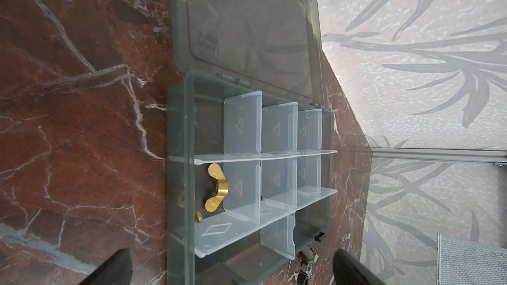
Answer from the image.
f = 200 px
Input: In a per-half count of items, which half's total, left or right, does the organizer case at (177, 248) not add to?
Output: right
Input: Which side border of the image, right or left, has less space between it and the organizer case at (177, 248)?
Output: left
